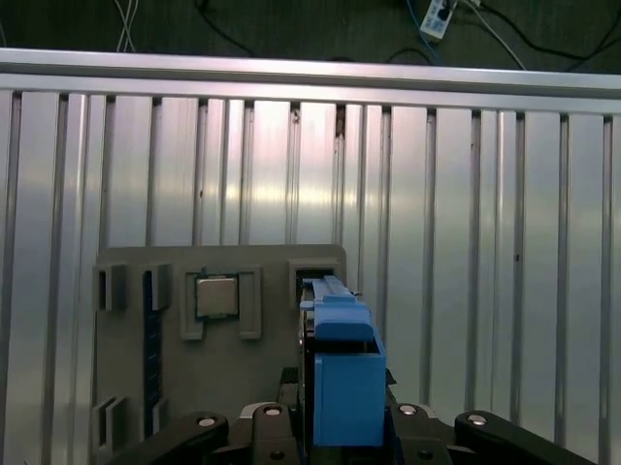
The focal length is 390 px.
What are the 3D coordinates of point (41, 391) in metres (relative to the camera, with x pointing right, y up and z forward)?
(-0.226, -0.131, 0.322)

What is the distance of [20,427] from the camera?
320 millimetres

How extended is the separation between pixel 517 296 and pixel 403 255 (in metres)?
0.110

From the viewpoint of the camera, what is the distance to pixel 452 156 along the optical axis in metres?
0.338

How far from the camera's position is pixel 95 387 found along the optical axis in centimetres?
32.2

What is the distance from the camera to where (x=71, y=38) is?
1.186 m

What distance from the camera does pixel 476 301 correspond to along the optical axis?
0.336 m

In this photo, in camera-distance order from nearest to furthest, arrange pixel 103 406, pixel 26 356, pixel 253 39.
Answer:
pixel 103 406, pixel 26 356, pixel 253 39

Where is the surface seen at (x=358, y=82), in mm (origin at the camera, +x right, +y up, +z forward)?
(44, 136, 339)

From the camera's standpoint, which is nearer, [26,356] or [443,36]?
[26,356]

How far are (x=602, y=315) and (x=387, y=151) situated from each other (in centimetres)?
24.0

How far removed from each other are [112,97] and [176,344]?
0.725ft

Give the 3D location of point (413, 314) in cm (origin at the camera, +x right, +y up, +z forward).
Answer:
(9.1, -6.7, 33.2)

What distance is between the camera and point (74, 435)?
321mm

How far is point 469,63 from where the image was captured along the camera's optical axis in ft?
3.935

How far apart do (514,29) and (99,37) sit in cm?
130.7

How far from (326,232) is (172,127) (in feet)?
0.532

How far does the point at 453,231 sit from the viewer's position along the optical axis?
336 millimetres

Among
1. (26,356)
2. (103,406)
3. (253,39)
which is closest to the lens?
(103,406)

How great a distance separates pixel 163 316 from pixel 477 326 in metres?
0.268

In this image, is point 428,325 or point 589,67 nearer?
point 428,325

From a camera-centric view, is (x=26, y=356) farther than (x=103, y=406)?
Yes

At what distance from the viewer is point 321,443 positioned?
0.112 m
